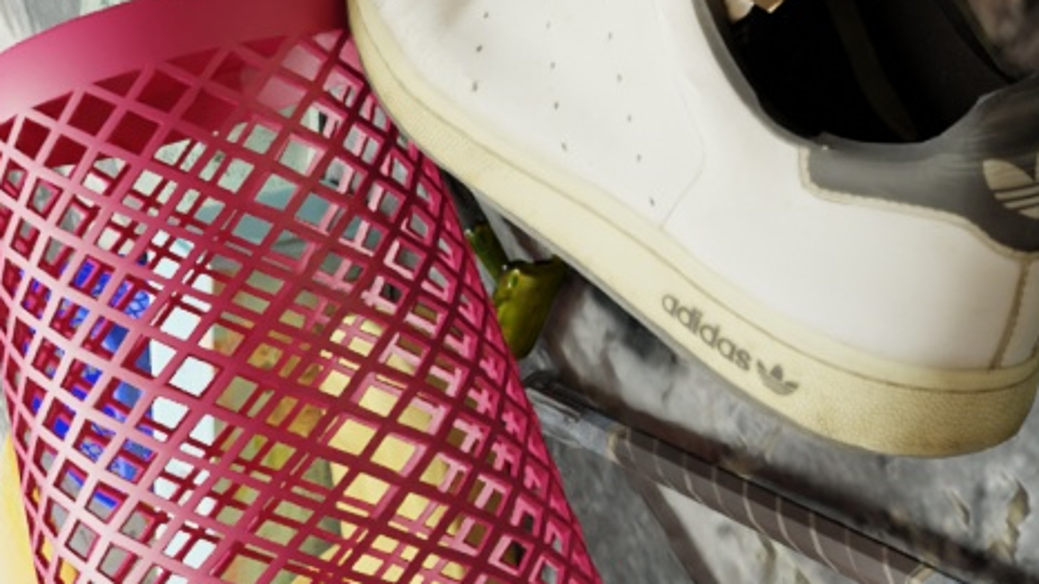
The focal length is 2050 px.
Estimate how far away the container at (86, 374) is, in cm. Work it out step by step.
Endpoints: (105, 264), (100, 515)
Actual size ≈ 11.1 cm
Size in pixels = √((105 − 100)² + (515 − 264)²) = 251 px
Distance from the camera = focal length × actual size ÷ size in pixels = 2050 × 11.1 ÷ 251 = 90.7 cm
